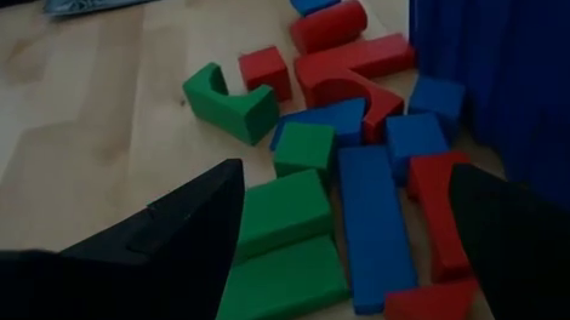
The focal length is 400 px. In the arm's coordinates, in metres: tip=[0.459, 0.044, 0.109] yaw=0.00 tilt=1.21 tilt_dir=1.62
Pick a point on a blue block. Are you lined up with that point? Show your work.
Blue block: at (382, 270)
Spot straight below the gripper: (358, 315)
Offset right in the image ≈ 0.013 m
Offset up in the image ≈ 0.018 m
Image right, in the arm's axes = (cos(yaw), sin(yaw)) = (cos(0.00), sin(0.00)) = (1.000, 0.000)
Image up, in the arm's axes = (-sin(yaw), cos(yaw)) = (0.000, 1.000)
Move = offset right × image right + offset up × image up = 0.013 × (1.000, 0.000) + 0.018 × (0.000, 1.000) = (0.013, 0.018) m
Target = tip + move = (0.459, 0.044) + (0.013, 0.018) = (0.472, 0.062) m
Length of the move = √(0.013² + 0.018²) = 0.022 m
Lined up (within 0.02 m)? 0.022 ≥ 0.02, so no
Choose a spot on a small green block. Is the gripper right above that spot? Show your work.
Small green block: at (245, 114)
Spot straight below the gripper: (358, 315)
Offset right in the image ≈ -0.060 m
Offset up in the image ≈ 0.115 m
Image right, in the arm's axes = (cos(yaw), sin(yaw)) = (cos(0.00), sin(0.00)) = (1.000, 0.000)
Image up, in the arm's axes = (-sin(yaw), cos(yaw)) = (0.000, 1.000)
Move = offset right × image right + offset up × image up = -0.060 × (1.000, 0.000) + 0.115 × (0.000, 1.000) = (-0.060, 0.115) m
Target = tip + move = (0.459, 0.044) + (-0.060, 0.115) = (0.399, 0.159) m
Length of the move = √((-0.060)² + 0.115²) = 0.130 m
Lined up (within 0.02 m)? 0.130 ≥ 0.02, so no
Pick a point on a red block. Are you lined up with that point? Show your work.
Red block: at (261, 64)
Spot straight below the gripper: (358, 315)
Offset right in the image ≈ -0.053 m
Offset up in the image ≈ 0.161 m
Image right, in the arm's axes = (cos(yaw), sin(yaw)) = (cos(0.00), sin(0.00)) = (1.000, 0.000)
Image up, in the arm's axes = (-sin(yaw), cos(yaw)) = (0.000, 1.000)
Move = offset right × image right + offset up × image up = -0.053 × (1.000, 0.000) + 0.161 × (0.000, 1.000) = (-0.053, 0.161) m
Target = tip + move = (0.459, 0.044) + (-0.053, 0.161) = (0.406, 0.205) m
Length of the move = √((-0.053)² + 0.161²) = 0.169 m
Lined up (within 0.02 m)? 0.169 ≥ 0.02, so no
